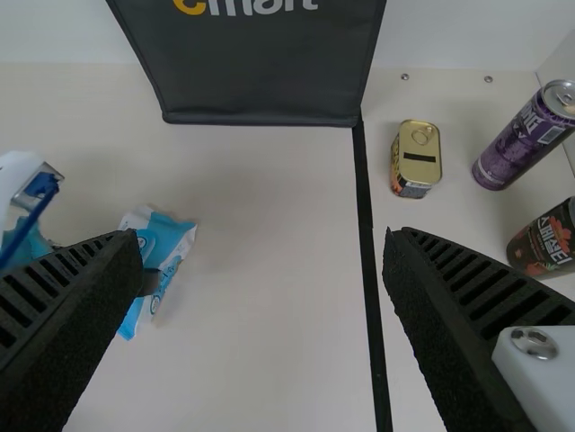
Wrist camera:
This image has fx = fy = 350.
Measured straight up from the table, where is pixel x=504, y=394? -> 0.367m
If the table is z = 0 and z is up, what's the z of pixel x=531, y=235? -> 0.058m
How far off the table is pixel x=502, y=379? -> 0.365m
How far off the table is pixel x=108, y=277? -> 0.339m
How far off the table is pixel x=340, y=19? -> 0.173m
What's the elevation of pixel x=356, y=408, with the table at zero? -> 0.000m
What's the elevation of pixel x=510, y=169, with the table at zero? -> 0.055m
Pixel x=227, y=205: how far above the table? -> 0.000m
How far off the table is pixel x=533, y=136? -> 0.116m
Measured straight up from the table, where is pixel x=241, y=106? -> 0.033m
